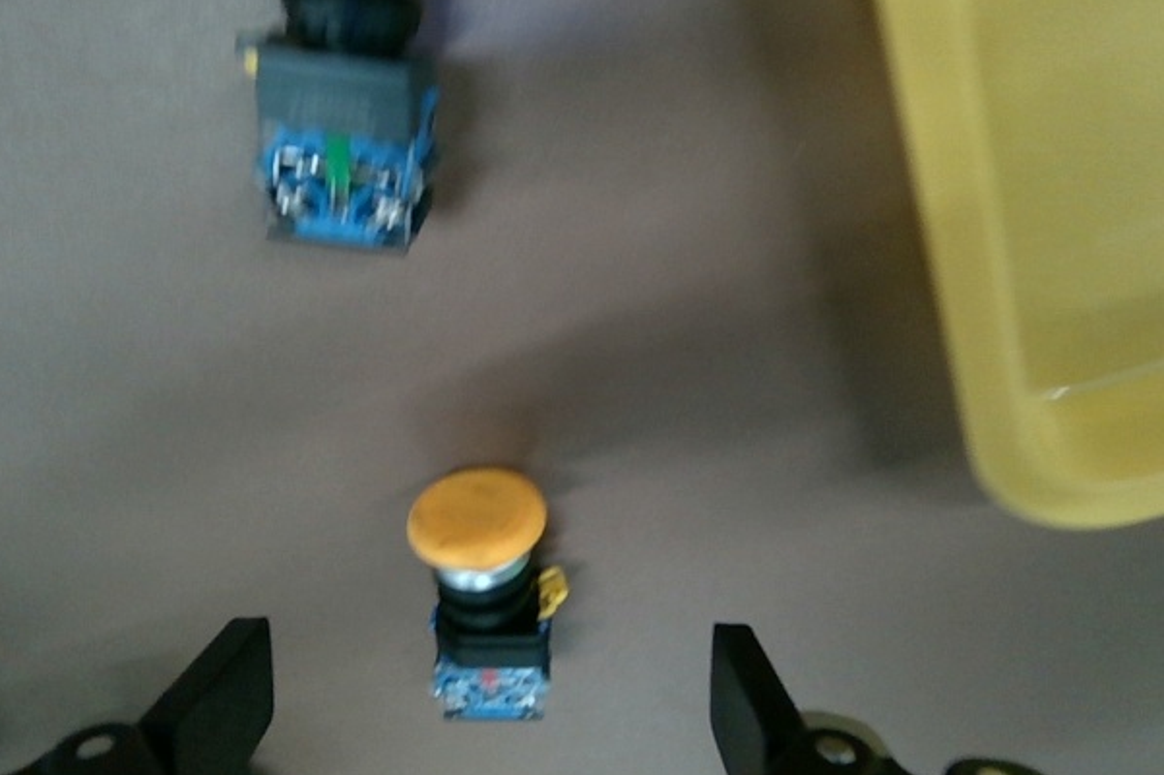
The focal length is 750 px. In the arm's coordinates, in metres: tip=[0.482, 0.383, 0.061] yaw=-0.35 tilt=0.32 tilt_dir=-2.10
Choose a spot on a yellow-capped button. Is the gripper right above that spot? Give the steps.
Yellow-capped button: pixel (481, 518)
Where the gripper would land: (515, 523)
Gap right in the image: about -0.009 m
Gap up in the image: about 0.001 m
Image right, in the arm's axes = (cos(yaw), sin(yaw)) = (cos(-0.35), sin(-0.35)) = (0.939, -0.343)
Image up, in the arm's axes = (-sin(yaw), cos(yaw)) = (0.343, 0.939)
Move = gap right * image right + gap up * image up = -0.009 * (0.939, -0.343) + 0.001 * (0.343, 0.939) = (-0.008, 0.004) m
Goal = tip + move = (0.482, 0.383) + (-0.008, 0.004) = (0.474, 0.387) m
Distance to move = sqrt((-0.008)^2 + 0.004^2) = 0.009 m
Lined up (within 0.02 m)? 0.009 < 0.02, so yes
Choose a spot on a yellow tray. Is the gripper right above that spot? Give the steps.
Yellow tray: pixel (1019, 4)
Where the gripper would land: (515, 523)
Gap right in the image: about 0.113 m
Gap up in the image: about 0.125 m
Image right, in the arm's axes = (cos(yaw), sin(yaw)) = (cos(-0.35), sin(-0.35)) = (0.939, -0.343)
Image up, in the arm's axes = (-sin(yaw), cos(yaw)) = (0.343, 0.939)
Move = gap right * image right + gap up * image up = 0.113 * (0.939, -0.343) + 0.125 * (0.343, 0.939) = (0.149, 0.079) m
Goal = tip + move = (0.482, 0.383) + (0.149, 0.079) = (0.631, 0.462) m
Distance to move = sqrt(0.149^2 + 0.079^2) = 0.169 m
Lined up (within 0.02 m)? 0.169 >= 0.02, so no
